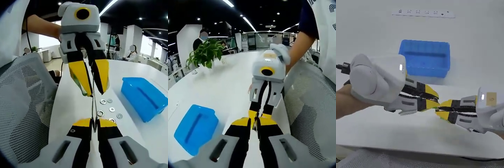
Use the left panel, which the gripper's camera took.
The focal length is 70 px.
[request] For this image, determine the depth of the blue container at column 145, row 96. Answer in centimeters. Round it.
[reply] 21 centimeters
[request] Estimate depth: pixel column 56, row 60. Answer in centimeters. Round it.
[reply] 383 centimeters
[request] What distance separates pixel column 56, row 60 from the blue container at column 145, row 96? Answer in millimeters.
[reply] 4265 millimeters
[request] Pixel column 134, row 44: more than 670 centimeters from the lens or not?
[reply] No
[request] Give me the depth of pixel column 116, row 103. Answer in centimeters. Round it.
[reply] 20 centimeters
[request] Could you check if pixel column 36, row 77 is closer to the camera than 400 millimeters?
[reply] Yes
